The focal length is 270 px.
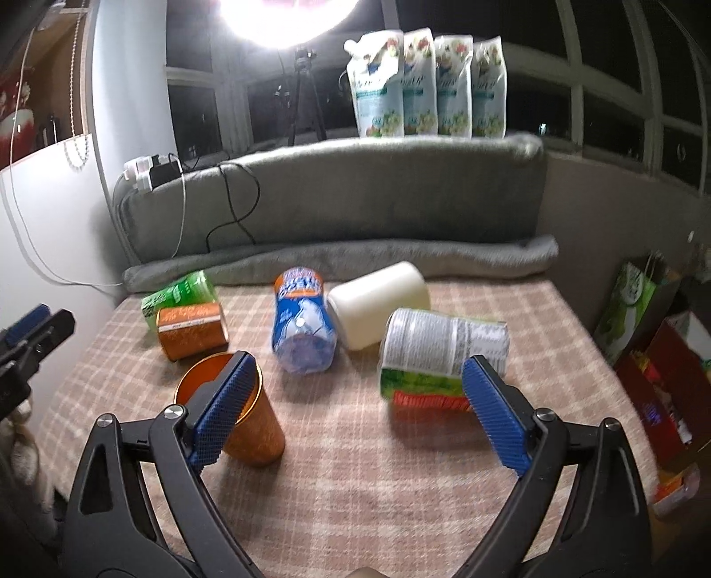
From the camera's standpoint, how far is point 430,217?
397 millimetres

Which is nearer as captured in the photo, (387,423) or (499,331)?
(499,331)

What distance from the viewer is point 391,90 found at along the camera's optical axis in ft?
1.270

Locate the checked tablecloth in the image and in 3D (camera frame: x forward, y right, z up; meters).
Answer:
[365, 471], at (0.174, 0.006, -0.148)

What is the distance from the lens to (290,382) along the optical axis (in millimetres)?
262

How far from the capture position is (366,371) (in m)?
0.267

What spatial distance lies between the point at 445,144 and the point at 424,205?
0.323 ft

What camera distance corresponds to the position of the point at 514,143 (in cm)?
33.1

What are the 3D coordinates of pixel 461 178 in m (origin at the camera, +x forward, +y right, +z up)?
(0.360, 0.152, 0.148)

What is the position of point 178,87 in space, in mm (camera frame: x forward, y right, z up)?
(610, -615, 665)

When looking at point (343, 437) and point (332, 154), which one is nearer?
point (343, 437)

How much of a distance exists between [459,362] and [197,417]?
0.166m

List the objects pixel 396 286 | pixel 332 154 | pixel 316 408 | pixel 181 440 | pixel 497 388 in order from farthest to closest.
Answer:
pixel 332 154 → pixel 396 286 → pixel 316 408 → pixel 497 388 → pixel 181 440

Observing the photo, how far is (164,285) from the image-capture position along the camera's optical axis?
436 mm

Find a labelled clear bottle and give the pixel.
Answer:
[445, 351]

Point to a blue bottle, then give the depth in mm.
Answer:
(302,329), 239 mm

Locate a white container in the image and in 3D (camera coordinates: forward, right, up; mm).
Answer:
(378, 307), at (263, 21, -26)

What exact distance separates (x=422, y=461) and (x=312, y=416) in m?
0.106

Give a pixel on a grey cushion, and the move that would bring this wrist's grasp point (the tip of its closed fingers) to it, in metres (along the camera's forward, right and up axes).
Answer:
(333, 200), offset (0.266, -0.036, 0.155)

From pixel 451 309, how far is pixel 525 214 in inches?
8.43

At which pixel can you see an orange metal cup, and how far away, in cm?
(249, 427), 15.2 cm

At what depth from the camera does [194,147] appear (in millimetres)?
883

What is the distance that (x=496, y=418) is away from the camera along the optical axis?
0.243ft
